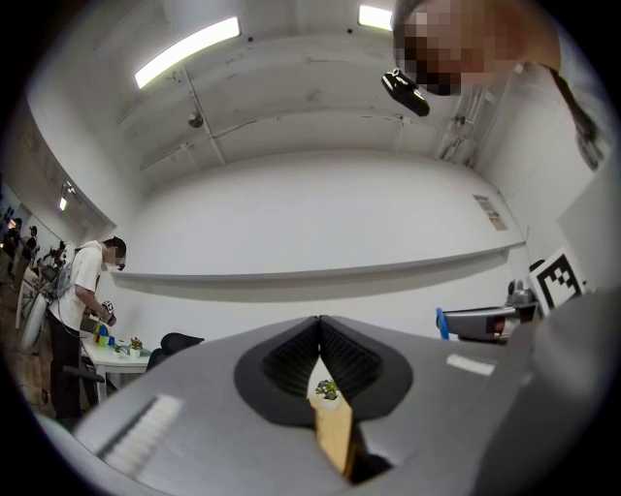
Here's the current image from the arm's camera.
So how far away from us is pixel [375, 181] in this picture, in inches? 48.7 inches.
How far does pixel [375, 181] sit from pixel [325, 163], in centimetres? 56.6 centimetres.
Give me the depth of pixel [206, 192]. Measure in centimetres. 133.5 centimetres.
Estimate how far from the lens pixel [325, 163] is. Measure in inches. 56.1 inches.
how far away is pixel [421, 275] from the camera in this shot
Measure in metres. 0.898 metres.
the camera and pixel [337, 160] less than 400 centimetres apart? Yes.
